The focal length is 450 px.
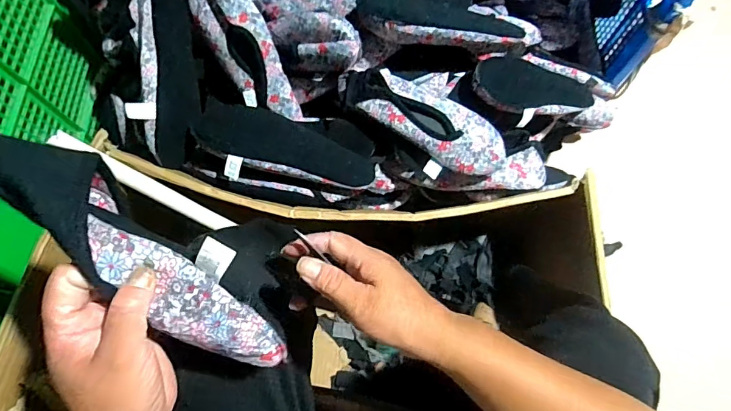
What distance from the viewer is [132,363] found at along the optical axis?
27.6 cm

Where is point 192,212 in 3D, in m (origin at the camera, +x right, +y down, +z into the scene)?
(-0.246, 0.010, 0.647)

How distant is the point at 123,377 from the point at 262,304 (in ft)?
0.47

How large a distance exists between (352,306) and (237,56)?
1.522ft

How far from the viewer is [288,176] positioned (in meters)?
0.63

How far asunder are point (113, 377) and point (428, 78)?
59.3 cm

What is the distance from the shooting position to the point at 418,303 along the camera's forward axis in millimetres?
338

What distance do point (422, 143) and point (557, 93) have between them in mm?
275

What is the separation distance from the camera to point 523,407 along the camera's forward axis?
32.0 cm

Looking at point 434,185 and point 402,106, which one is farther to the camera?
point 434,185

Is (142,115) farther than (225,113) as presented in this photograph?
No

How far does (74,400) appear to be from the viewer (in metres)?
0.27

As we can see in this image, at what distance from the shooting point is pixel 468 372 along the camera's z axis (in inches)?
12.99

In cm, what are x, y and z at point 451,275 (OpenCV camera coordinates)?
(15.5, 12.5, 81.1)

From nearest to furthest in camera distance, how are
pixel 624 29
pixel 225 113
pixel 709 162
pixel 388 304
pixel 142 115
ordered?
1. pixel 388 304
2. pixel 142 115
3. pixel 225 113
4. pixel 624 29
5. pixel 709 162

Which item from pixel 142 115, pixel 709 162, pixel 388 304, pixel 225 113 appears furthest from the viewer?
pixel 709 162

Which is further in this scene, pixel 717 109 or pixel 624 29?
pixel 717 109

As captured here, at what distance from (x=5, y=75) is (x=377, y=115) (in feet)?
1.75

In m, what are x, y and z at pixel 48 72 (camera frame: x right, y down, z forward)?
(-0.517, -0.219, 0.746)

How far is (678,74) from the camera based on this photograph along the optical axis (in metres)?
1.36

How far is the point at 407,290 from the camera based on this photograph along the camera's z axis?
0.34 meters

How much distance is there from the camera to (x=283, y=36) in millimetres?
637

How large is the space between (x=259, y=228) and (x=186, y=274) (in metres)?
0.15
